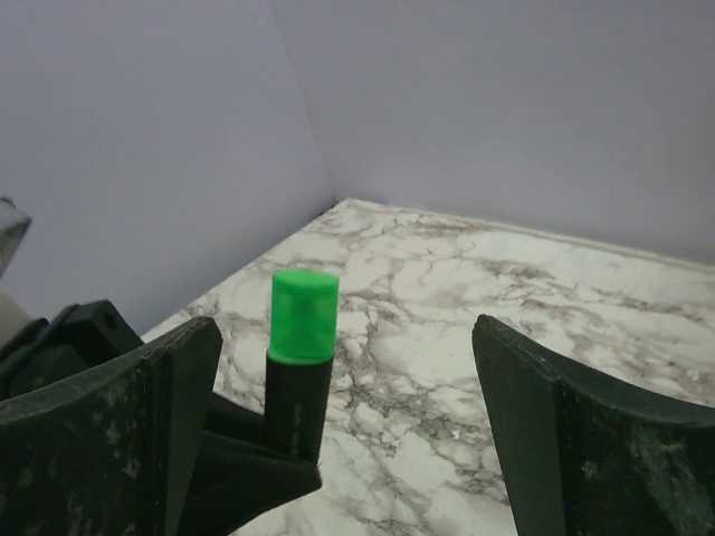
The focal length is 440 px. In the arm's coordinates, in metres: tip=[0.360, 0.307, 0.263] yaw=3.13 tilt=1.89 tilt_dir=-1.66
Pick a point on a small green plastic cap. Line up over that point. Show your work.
Small green plastic cap: at (304, 304)
Spot straight below the gripper: below the image
Gap right in the image ≈ -0.014 m
Gap up in the image ≈ 0.015 m
Image right, in the arm's axes = (cos(yaw), sin(yaw)) = (cos(3.13), sin(3.13)) = (-1.000, 0.012)
Image up, in the arm's axes = (-sin(yaw), cos(yaw)) = (-0.012, -1.000)
Move = gap right × image right + gap up × image up = -0.014 × (-1.000, 0.012) + 0.015 × (-0.012, -1.000) = (0.014, -0.015) m
Goal = tip + move = (0.360, 0.307) + (0.014, -0.015) = (0.374, 0.292) m
Distance to move = √(0.014² + (-0.015)²) = 0.021 m
Lined up to begin with (within 0.02 m)? 0.021 ≥ 0.02, so no
